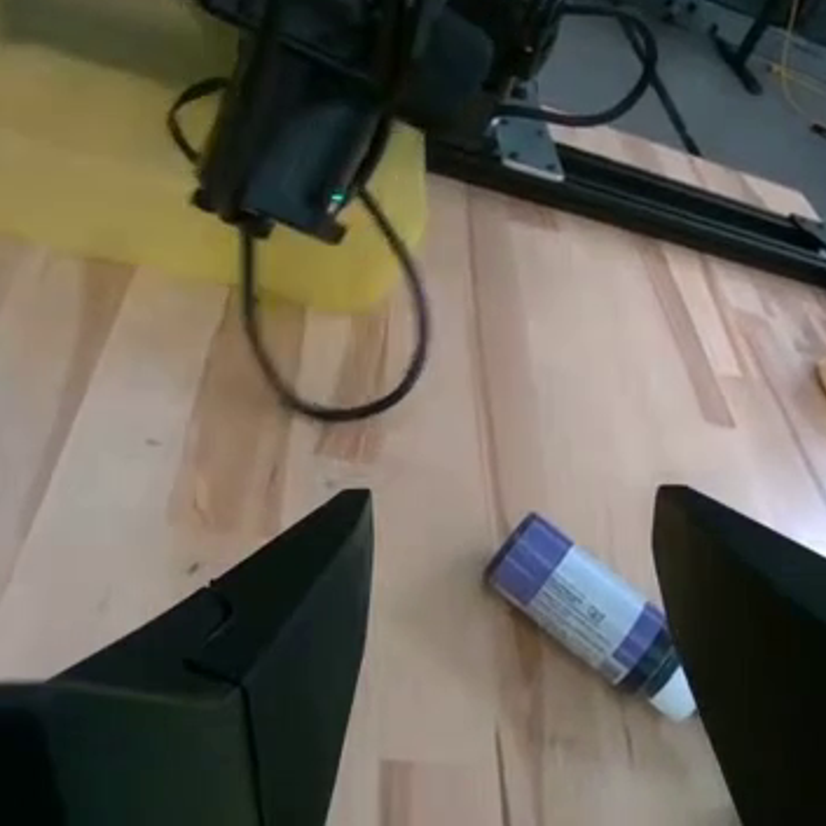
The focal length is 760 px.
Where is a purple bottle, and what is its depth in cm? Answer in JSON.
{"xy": [586, 602], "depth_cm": 29.7}
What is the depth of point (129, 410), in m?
0.32
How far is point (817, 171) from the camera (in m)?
3.61
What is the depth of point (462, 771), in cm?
26.8
